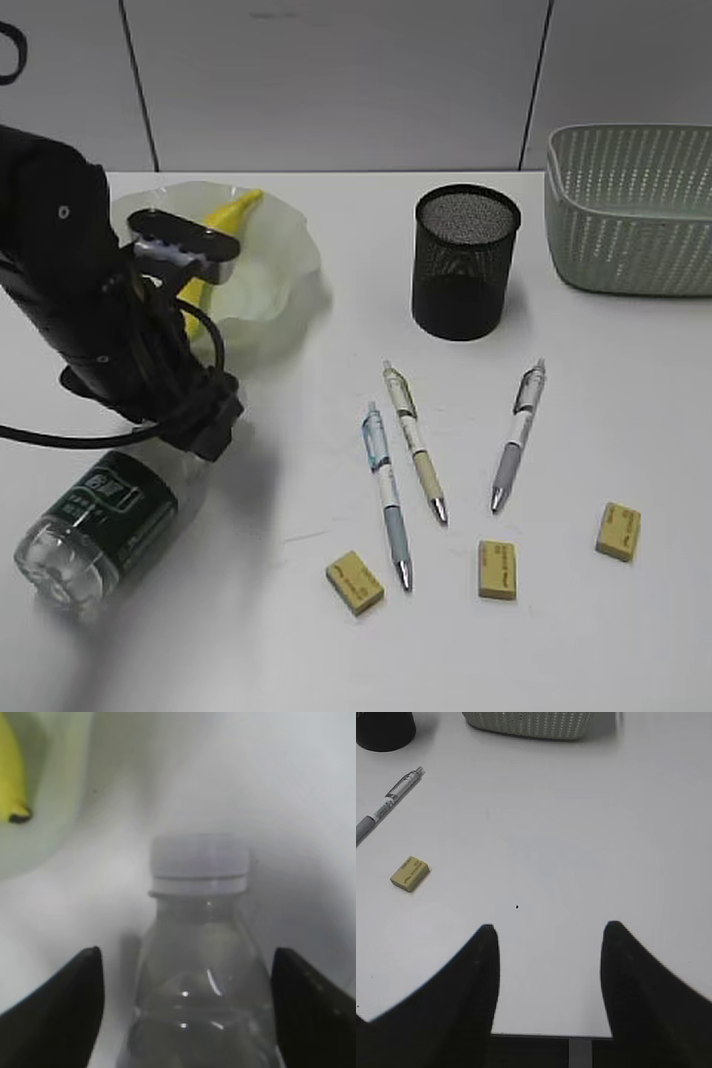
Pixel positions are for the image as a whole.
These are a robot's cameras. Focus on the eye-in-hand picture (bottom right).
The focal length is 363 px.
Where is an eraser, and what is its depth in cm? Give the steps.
Location: (410, 874)
Endpoints: (399, 887), (422, 860)
Apparent span = √((422 − 399)² + (887 − 860)²) = 35 px
Actual span ≈ 3.3 cm
Distance from the camera = focal length × actual span ÷ apparent span = 363 × 3.3 ÷ 35 = 34.2 cm
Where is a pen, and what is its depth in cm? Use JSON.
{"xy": [380, 812], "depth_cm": 39.0}
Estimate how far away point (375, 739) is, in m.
0.433
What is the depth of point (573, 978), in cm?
32.4
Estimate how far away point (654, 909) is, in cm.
36.9
